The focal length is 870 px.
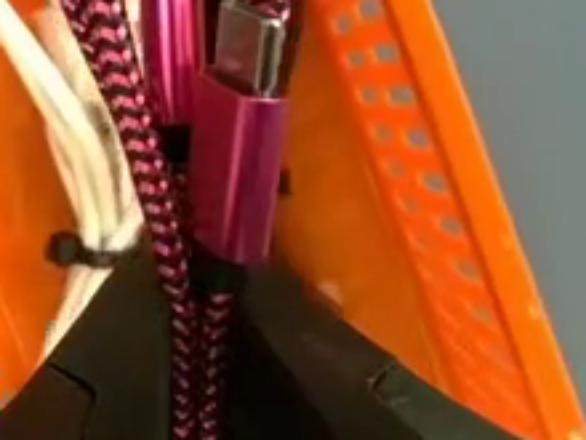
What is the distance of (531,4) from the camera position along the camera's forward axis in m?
0.174

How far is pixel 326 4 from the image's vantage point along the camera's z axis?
16.6 cm

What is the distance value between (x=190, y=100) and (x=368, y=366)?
3.1cm

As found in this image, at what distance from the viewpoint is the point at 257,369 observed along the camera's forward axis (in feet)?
0.267

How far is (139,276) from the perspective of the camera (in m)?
0.096

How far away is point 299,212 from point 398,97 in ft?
0.137

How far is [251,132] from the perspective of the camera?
0.276 ft

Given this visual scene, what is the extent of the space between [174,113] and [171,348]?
2.4 centimetres

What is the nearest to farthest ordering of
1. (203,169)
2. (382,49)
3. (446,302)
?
1. (203,169)
2. (382,49)
3. (446,302)

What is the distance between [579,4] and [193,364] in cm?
12.0

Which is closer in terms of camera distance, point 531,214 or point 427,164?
point 427,164

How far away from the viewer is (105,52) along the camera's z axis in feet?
0.269

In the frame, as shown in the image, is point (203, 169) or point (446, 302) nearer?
point (203, 169)

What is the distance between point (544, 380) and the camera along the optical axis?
0.438 feet

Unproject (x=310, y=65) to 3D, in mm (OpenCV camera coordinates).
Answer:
(3, -31, 175)

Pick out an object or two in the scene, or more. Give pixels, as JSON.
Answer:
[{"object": "white cable", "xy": [67, 137]}]

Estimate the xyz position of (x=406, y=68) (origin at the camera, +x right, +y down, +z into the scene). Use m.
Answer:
(0.015, -0.022, 0.127)

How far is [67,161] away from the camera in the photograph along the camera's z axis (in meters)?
0.165
